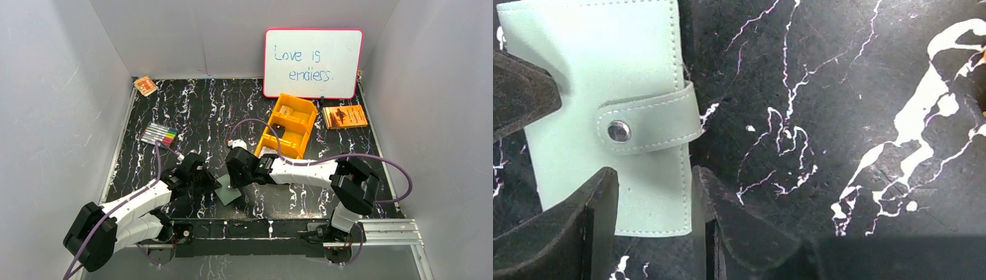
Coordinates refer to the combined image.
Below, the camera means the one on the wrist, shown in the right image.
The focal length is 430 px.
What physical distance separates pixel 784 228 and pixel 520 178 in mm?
134

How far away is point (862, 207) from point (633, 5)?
0.124 meters

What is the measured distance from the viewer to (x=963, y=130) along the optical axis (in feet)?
0.572

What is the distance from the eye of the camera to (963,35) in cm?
16.3

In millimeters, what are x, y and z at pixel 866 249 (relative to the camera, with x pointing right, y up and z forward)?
(10, -8, 35)

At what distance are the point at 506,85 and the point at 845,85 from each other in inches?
4.96

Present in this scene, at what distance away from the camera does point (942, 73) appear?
168 mm

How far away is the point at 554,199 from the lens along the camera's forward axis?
0.194 metres

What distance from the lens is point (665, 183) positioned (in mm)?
181

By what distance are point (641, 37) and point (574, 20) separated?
1.06 inches

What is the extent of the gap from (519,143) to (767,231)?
0.161 metres

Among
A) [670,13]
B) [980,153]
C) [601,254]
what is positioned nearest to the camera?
[601,254]

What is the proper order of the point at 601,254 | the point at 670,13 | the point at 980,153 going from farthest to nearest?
the point at 980,153, the point at 670,13, the point at 601,254

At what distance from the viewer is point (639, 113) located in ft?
0.545

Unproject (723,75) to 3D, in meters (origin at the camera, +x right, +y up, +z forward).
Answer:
(-0.007, 0.026, 0.178)

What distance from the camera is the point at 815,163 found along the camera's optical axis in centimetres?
18.6

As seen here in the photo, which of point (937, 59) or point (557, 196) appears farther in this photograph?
point (557, 196)

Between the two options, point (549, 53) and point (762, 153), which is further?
point (762, 153)

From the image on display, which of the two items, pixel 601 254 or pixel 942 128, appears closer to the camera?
pixel 601 254

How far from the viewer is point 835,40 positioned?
0.168m

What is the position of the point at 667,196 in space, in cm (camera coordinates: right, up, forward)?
(-3.1, -2.4, 18.3)

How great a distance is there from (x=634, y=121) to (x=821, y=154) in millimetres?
78

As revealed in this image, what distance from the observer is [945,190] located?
0.183 metres
